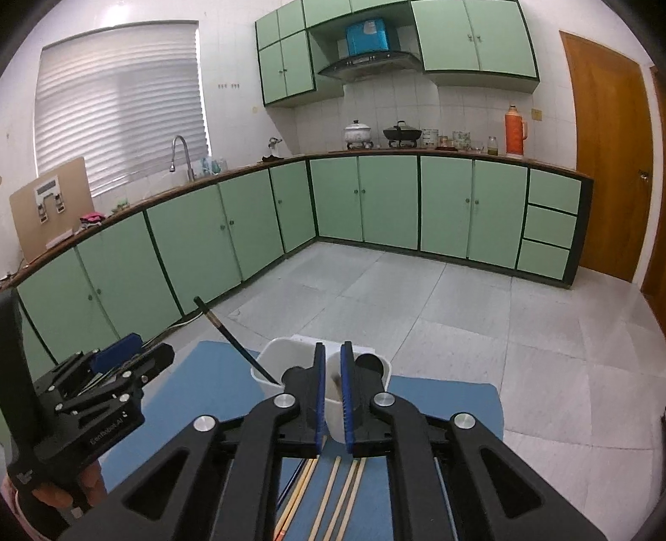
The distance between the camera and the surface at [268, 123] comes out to 2.22m.
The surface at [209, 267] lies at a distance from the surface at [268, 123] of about 1.62m.
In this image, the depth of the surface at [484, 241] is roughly 1.52m.
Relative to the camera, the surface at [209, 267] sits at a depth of 1.48m.
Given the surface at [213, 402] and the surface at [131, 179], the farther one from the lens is the surface at [131, 179].
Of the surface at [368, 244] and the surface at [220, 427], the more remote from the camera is the surface at [368, 244].
